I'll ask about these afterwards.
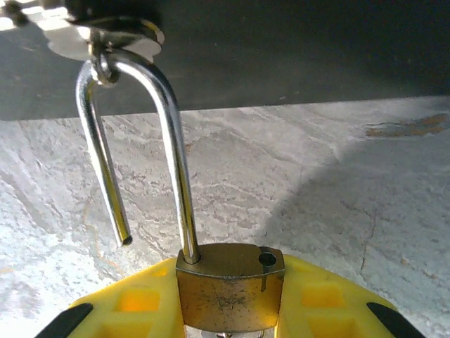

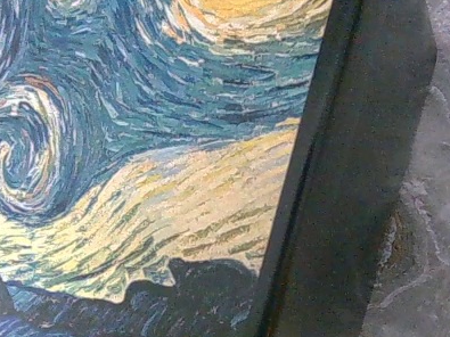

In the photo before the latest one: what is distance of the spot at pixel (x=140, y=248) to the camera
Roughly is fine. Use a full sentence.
The distance between the lens and the spot at pixel (x=140, y=248) is 11 cm.

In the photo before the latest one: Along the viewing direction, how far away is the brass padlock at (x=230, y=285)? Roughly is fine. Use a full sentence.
The brass padlock at (x=230, y=285) appears at a camera distance of 7 cm.

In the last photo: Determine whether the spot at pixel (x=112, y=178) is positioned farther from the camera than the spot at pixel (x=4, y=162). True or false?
false

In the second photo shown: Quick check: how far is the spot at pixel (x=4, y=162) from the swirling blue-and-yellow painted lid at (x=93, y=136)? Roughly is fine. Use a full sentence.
In the real scene, the spot at pixel (x=4, y=162) and the swirling blue-and-yellow painted lid at (x=93, y=136) are separated by 3 cm, point to point.

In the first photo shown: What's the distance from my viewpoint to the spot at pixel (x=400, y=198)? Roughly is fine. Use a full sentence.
The spot at pixel (x=400, y=198) sits 9 cm from the camera.

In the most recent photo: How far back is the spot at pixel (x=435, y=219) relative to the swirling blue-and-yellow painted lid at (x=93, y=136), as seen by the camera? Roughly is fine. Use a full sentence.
The spot at pixel (x=435, y=219) is more remote from the camera than the swirling blue-and-yellow painted lid at (x=93, y=136) by 4 cm.

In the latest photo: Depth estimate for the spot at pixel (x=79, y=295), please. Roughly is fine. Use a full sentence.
The camera sees the spot at pixel (x=79, y=295) at a depth of 9 cm.

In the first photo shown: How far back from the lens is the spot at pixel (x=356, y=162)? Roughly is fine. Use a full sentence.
The spot at pixel (x=356, y=162) sits 9 cm from the camera.

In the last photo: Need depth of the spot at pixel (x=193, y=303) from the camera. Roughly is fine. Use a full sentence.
In camera coordinates, the spot at pixel (x=193, y=303) has a depth of 8 cm.

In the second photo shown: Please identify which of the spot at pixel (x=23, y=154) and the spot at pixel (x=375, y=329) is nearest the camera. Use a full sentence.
Weighing the spot at pixel (x=23, y=154) against the spot at pixel (x=375, y=329) for camera distance, the nearer is the spot at pixel (x=23, y=154).

